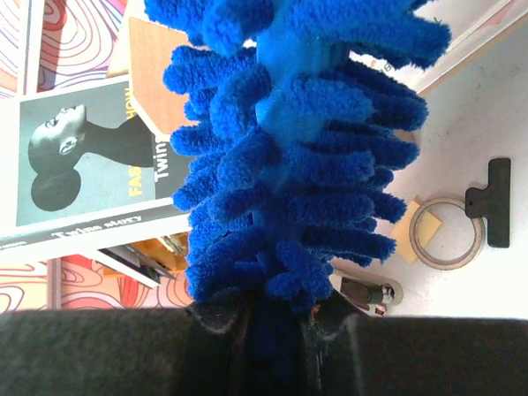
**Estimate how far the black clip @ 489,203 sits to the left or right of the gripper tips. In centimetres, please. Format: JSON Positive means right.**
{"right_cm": 23.7}

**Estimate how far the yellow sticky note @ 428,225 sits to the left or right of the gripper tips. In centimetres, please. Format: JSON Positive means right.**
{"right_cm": 19.5}

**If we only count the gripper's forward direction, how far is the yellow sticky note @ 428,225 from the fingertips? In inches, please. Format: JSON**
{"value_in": 8.1}

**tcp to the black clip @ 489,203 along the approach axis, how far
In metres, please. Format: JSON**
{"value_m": 0.184}

